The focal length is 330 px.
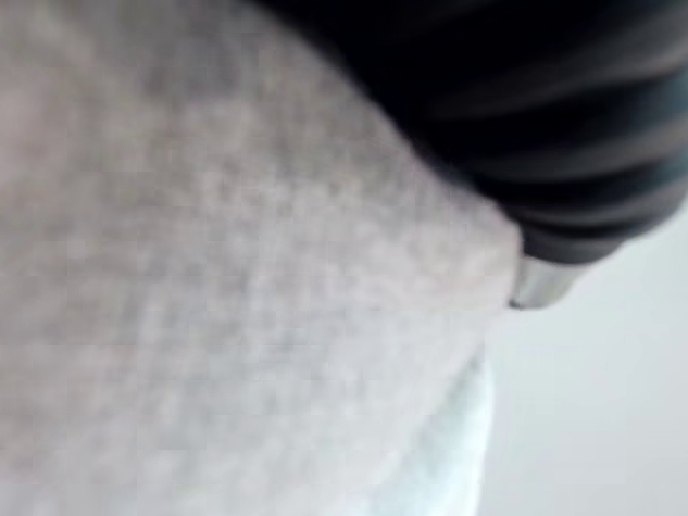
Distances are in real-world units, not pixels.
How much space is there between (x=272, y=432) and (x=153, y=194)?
3.8cm

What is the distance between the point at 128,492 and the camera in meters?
0.042

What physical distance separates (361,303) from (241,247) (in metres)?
0.020

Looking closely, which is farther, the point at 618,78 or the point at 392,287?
the point at 392,287

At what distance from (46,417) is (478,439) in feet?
0.349

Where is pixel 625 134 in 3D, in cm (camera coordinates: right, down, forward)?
(4.2, -1.9, 4.8)

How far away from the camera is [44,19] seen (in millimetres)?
70

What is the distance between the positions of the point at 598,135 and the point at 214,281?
0.060 meters

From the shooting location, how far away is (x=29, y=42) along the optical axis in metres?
0.069

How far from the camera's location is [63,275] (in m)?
0.040

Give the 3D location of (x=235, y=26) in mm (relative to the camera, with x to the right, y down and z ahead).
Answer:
(-14, -30, 44)

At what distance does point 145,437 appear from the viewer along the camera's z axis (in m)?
0.043

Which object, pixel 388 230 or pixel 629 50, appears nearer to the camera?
pixel 629 50

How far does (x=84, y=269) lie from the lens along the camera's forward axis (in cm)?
4.1

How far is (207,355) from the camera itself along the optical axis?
4.7cm

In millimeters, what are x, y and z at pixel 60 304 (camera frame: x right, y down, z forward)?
(-33, 6, 40)

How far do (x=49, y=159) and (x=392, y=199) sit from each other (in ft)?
0.160

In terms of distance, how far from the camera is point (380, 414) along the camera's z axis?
6.4 cm

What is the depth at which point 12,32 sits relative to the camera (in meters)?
0.068

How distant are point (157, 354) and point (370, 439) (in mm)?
42
